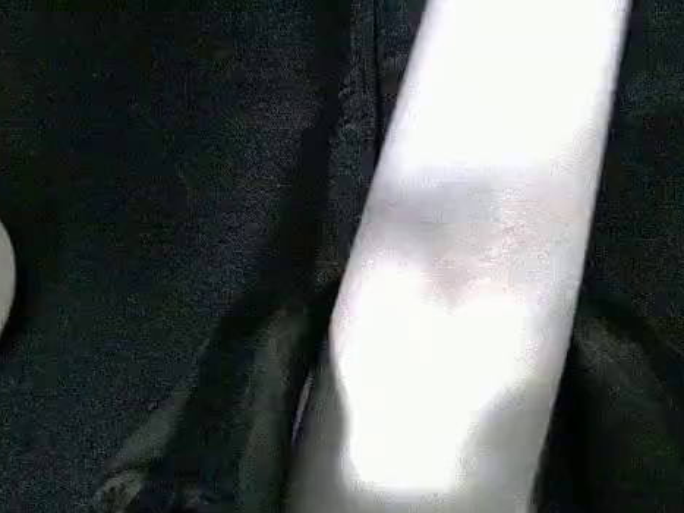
The leg at pixel (488,211) lies at roughly 8.4cm from the camera.
The estimated distance from pixel (571,59) to the leg at pixel (488,211) is 2.9cm.
The segment joining pixel (465,299) and pixel (352,343) has a length of 1.7cm.
In this image, the depth of pixel (352,343) is roughly 8.1cm.
Pixel (465,299) lies at roughly 8.1cm from the camera.
In camera coordinates, pixel (571,59) has a depth of 9.0cm.
